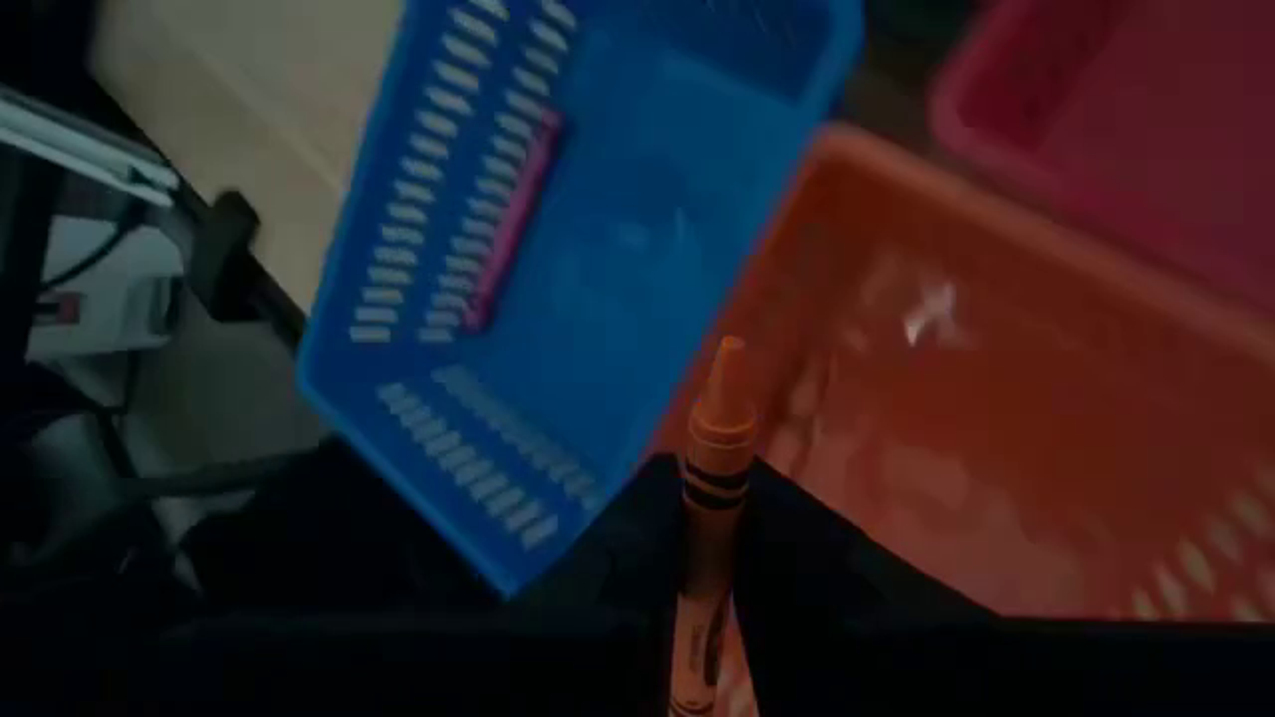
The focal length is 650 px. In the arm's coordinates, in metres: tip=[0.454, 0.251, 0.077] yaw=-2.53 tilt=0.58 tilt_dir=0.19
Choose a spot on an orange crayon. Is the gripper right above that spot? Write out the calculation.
Orange crayon: at (714, 461)
Going straight down, the gripper lands at: (830, 397)
Offset right in the picture ≈ 0.012 m (measured in the arm's xy plane; from this camera angle, the point appears left of the landing spot)
Offset up in the picture ≈ 0.010 m (measured in the arm's xy plane; from this camera angle, the point appears below the landing spot)
Picture right, in the arm's axes = (cos(yaw), sin(yaw)) = (cos(-2.53), sin(-2.53)) = (-0.819, -0.574)
Picture up, in the arm's axes = (-sin(yaw), cos(yaw)) = (0.574, -0.819)
Move = offset right * picture right + offset up * picture up = 0.012 * (-0.819, -0.574) + 0.010 * (0.574, -0.819) = (-0.004, -0.015) m
Goal = tip + move = (0.454, 0.251) + (-0.004, -0.015) = (0.450, 0.236) m
Length of the move = sqrt((-0.004)^2 + (-0.015)^2) = 0.016 m
Lined up (within 0.02 m)? 0.016 < 0.02, so yes
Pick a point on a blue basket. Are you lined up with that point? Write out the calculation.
Blue basket: at (503, 417)
Going straight down, the gripper lands at: (830, 397)
Offset right in the picture ≈ -0.107 m
Offset up in the picture ≈ -0.015 m
Picture right, in the arm's axes = (cos(yaw), sin(yaw)) = (cos(-2.53), sin(-2.53)) = (-0.819, -0.574)
Picture up, in the arm's axes = (-sin(yaw), cos(yaw)) = (0.574, -0.819)
Move = offset right * picture right + offset up * picture up = -0.107 * (-0.819, -0.574) + (-0.015) * (0.574, -0.819) = (0.079, 0.074) m
Goal = tip + move = (0.454, 0.251) + (0.079, 0.074) = (0.533, 0.325) m
Length of the move = sqrt(0.079^2 + 0.074^2) = 0.108 m
Lined up (within 0.02 m)? 0.108 >= 0.02, so no
